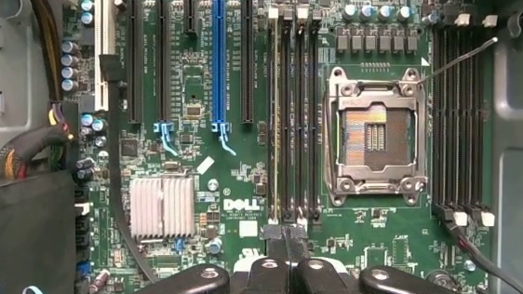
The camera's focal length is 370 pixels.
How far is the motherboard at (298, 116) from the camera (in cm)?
27.4
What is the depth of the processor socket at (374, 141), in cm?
27.2
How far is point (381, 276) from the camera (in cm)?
10.0
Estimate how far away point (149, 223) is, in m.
0.261
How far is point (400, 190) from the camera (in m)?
0.271
